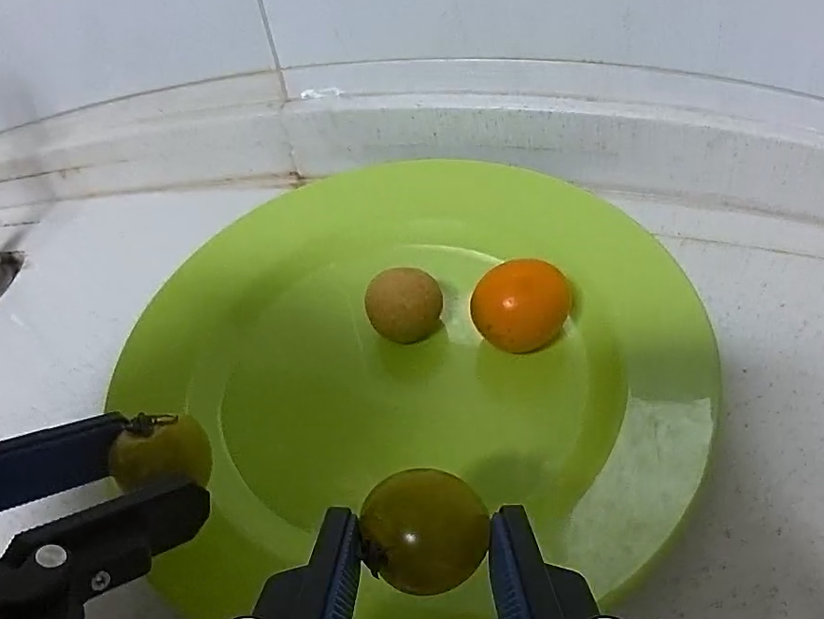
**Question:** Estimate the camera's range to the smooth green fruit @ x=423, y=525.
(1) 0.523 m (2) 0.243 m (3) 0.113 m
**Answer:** (3) 0.113 m

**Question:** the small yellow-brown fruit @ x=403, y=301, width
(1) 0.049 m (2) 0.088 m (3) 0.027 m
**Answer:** (3) 0.027 m

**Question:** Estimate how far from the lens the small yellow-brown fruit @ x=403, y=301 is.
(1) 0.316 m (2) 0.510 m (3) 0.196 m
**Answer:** (3) 0.196 m

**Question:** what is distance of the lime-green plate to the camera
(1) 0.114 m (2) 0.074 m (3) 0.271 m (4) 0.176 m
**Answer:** (4) 0.176 m

